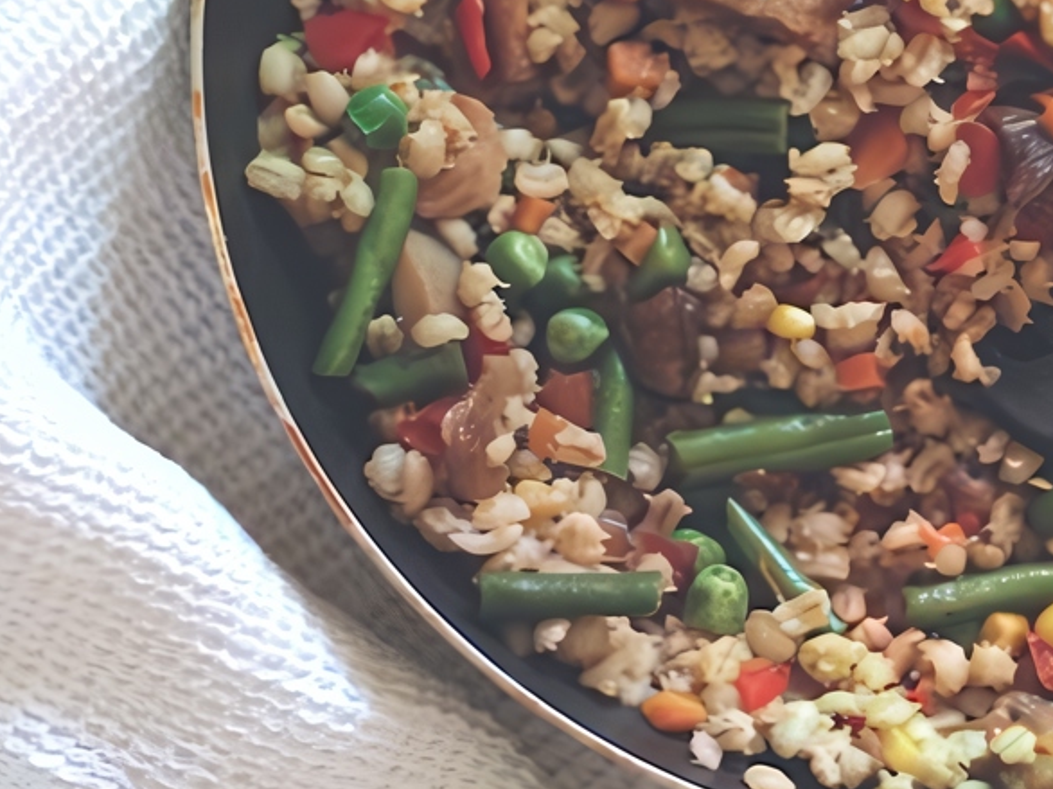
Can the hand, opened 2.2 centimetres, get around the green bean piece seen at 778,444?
yes

